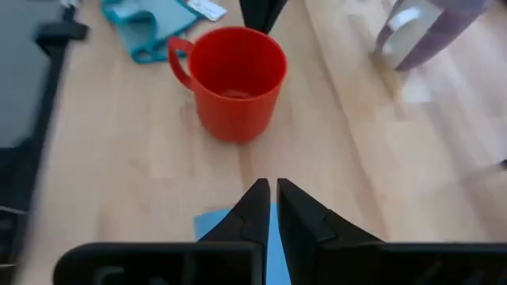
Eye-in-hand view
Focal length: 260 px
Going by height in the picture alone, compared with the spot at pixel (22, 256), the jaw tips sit higher.
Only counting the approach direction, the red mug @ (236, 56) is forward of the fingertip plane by 7.1 in.
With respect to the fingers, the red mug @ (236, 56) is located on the left.
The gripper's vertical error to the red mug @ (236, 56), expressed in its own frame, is 1.9 in up.
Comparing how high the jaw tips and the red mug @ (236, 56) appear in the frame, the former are lower.
